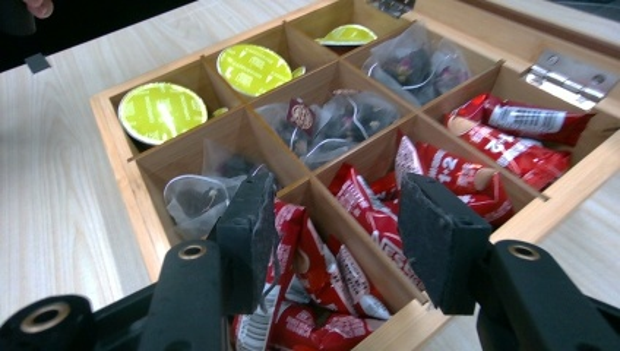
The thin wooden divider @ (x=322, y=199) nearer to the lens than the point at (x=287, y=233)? No.
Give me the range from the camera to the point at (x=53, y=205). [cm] 25.3
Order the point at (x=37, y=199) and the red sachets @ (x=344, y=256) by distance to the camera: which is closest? red sachets @ (x=344, y=256)
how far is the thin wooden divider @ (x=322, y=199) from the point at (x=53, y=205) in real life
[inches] 9.3
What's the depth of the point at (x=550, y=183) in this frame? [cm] 13.7
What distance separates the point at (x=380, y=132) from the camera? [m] 0.163
